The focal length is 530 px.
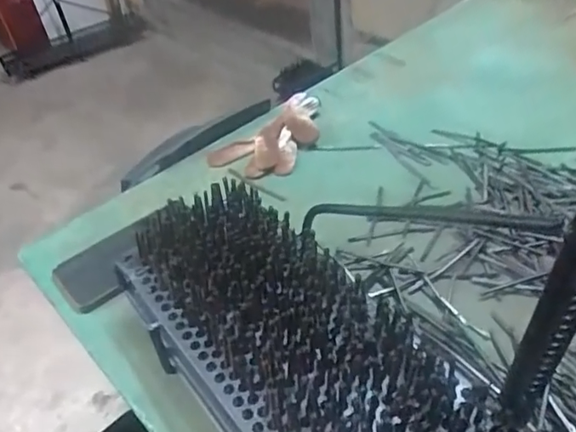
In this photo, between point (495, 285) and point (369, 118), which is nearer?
point (495, 285)

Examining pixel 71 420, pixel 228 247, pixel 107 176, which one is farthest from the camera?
pixel 107 176

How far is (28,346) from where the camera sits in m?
1.221

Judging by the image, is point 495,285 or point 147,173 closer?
point 495,285

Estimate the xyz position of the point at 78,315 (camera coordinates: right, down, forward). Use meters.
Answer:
(-0.210, 0.100, 0.534)

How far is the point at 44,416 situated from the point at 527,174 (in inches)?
41.85

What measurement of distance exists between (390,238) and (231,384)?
0.276 meters

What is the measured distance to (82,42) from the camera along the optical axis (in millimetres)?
2542

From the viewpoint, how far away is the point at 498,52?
0.803m

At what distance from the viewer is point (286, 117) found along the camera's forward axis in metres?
0.725

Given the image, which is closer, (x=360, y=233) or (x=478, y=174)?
(x=360, y=233)

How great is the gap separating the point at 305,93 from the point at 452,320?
409 millimetres

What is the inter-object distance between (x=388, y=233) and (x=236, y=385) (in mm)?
278

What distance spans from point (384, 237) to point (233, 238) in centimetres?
21.7

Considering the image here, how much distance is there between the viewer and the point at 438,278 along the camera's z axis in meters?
0.532

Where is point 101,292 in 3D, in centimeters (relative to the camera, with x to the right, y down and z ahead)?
(-18.2, 7.4, 52.1)

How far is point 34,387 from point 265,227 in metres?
0.986

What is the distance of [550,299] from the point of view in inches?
10.76

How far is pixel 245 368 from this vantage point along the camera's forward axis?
0.382 metres

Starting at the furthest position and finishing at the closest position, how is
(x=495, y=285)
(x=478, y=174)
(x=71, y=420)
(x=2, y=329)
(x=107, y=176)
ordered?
(x=107, y=176), (x=2, y=329), (x=71, y=420), (x=478, y=174), (x=495, y=285)

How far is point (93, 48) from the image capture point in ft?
8.180

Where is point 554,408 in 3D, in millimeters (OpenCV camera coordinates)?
(206, 149, 411)

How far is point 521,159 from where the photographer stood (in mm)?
653
